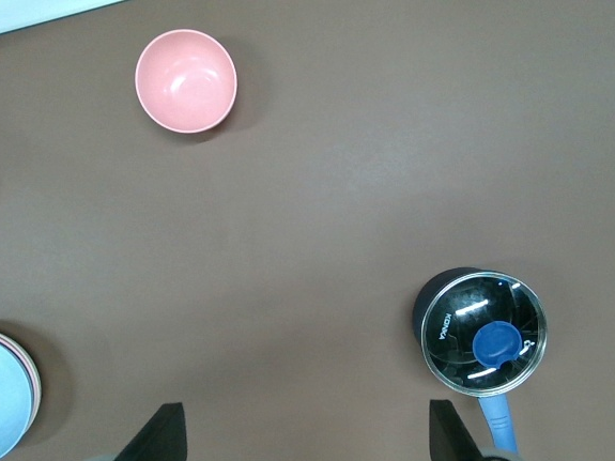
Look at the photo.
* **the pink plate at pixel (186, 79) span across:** 13.3cm
